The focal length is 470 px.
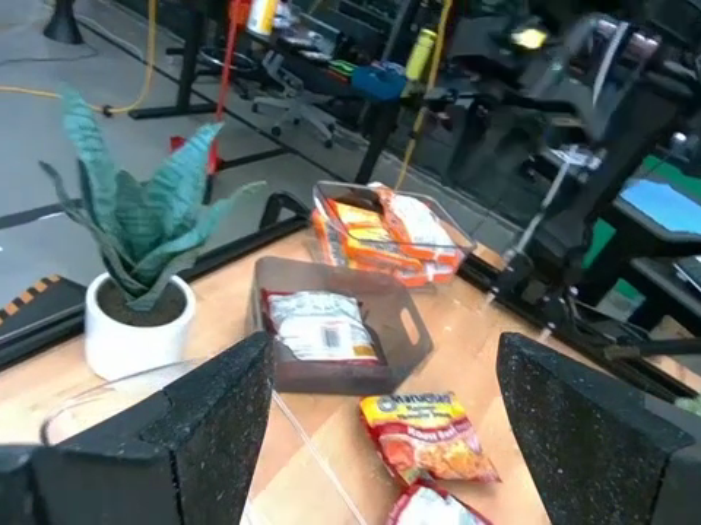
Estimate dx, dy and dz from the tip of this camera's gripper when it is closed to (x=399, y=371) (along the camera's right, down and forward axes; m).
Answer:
(0.048, 0.104, 0.432)

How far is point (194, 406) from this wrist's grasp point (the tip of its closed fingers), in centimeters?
5.1

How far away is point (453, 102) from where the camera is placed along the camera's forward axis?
478mm

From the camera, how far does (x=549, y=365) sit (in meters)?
0.086

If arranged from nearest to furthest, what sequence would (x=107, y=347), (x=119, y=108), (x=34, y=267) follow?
(x=107, y=347), (x=34, y=267), (x=119, y=108)

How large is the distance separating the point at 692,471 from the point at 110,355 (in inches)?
18.00

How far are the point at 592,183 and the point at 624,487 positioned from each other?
0.720m

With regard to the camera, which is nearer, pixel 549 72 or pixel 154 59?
pixel 549 72

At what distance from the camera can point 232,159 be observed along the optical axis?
9.196ft

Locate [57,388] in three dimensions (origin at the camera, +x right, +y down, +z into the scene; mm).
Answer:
(-265, 114, 416)

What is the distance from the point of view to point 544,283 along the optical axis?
79.2 centimetres

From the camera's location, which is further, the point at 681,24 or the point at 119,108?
the point at 119,108

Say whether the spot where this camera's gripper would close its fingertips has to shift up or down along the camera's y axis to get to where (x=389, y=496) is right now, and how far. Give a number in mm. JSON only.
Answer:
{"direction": "down", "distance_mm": 207}

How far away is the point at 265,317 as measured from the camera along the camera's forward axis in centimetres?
52.0

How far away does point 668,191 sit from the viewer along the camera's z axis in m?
1.335

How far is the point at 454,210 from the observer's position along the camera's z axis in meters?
3.376

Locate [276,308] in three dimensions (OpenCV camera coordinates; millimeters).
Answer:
(-85, 53, 540)

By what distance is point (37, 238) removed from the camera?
1738 millimetres

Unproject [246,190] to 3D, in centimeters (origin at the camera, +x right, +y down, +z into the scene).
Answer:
(-7.7, -5.3, 34.8)

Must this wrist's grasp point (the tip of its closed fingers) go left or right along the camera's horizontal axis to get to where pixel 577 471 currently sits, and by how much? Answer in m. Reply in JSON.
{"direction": "right", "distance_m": 0.029}

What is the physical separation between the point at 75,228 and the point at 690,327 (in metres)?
2.021

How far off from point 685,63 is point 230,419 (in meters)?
0.691

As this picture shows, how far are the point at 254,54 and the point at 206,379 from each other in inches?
159.47

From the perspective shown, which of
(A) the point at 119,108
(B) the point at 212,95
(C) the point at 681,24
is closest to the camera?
(C) the point at 681,24

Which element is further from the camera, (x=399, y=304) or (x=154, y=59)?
(x=154, y=59)

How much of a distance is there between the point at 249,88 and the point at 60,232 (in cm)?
232.5

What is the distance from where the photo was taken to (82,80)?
2.888m
